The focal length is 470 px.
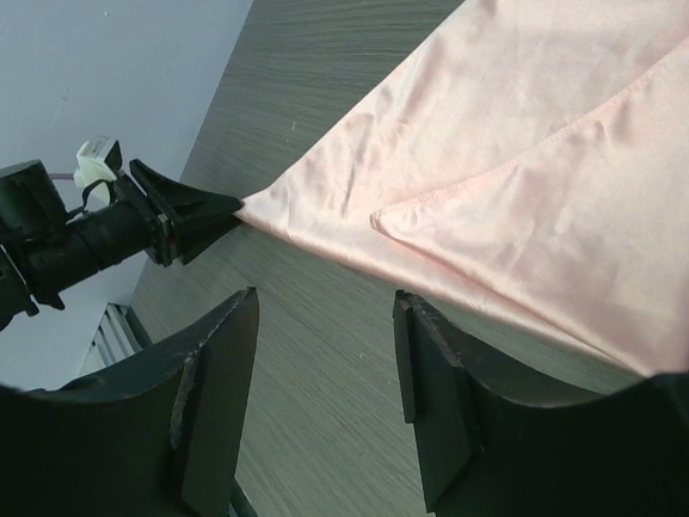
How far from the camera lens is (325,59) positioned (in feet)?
1.653

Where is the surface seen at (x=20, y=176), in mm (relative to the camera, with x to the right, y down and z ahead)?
(-273, -70, 384)

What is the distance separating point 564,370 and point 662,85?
0.167 metres

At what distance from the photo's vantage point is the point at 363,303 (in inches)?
14.93

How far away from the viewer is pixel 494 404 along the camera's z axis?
2.53 inches

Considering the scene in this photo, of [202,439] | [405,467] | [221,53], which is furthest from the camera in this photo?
[221,53]

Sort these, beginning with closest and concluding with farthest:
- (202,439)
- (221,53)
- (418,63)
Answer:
(202,439), (418,63), (221,53)

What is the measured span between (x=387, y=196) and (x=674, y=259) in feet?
0.684

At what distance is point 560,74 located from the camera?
30.4cm

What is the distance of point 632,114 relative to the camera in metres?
0.265

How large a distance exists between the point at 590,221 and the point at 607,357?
0.076 meters

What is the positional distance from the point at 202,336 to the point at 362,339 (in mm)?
278

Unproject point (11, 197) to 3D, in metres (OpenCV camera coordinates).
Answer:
(-0.281, -0.051, 0.384)

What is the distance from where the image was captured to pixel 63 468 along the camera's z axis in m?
0.051

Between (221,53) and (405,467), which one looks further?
(221,53)

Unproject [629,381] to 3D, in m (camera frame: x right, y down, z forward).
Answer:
(0.144, 0.062, 0.239)

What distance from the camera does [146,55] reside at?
0.680 meters

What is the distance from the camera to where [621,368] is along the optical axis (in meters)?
0.243

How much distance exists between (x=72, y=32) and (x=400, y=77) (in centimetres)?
49.3

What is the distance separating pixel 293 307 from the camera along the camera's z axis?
441mm

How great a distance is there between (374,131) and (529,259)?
0.190 metres

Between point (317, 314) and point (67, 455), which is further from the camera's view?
point (317, 314)

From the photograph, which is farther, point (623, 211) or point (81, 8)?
point (81, 8)
